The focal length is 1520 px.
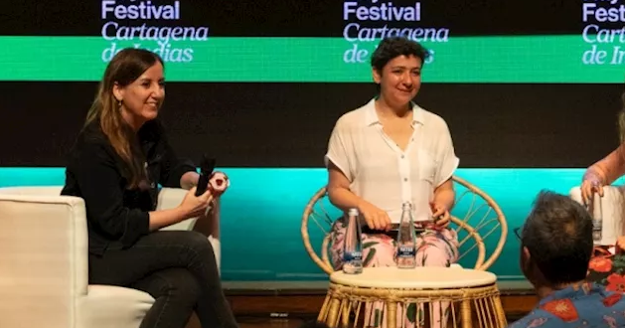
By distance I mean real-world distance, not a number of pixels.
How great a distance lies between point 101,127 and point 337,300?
3.57ft

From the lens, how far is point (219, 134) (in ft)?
22.4

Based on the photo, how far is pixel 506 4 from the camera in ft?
22.3

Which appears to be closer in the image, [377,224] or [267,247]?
[377,224]

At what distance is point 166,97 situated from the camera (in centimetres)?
684

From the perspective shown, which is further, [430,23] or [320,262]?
[430,23]

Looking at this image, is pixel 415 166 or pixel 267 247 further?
pixel 267 247

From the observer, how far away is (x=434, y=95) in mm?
6847

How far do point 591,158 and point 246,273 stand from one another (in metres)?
1.91

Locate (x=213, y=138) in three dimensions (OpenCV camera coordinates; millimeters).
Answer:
(-446, -114, 6835)

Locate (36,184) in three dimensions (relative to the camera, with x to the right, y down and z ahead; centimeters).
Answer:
(-136, 10, 754)

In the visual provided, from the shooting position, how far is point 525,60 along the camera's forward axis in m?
6.82

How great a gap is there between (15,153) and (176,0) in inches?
39.2

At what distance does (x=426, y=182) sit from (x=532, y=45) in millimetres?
1277

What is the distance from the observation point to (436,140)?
5.89 m

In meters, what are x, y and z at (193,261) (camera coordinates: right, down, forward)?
(-0.42, 0.34, 5.33)

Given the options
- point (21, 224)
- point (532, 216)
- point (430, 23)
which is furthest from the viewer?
point (430, 23)

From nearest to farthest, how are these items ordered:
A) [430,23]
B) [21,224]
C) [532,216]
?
1. [532,216]
2. [21,224]
3. [430,23]

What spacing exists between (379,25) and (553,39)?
0.80 meters

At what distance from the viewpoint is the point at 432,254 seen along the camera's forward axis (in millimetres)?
5602

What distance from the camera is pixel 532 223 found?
291 cm

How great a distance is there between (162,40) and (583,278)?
4.17m

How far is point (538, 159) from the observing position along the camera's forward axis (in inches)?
269
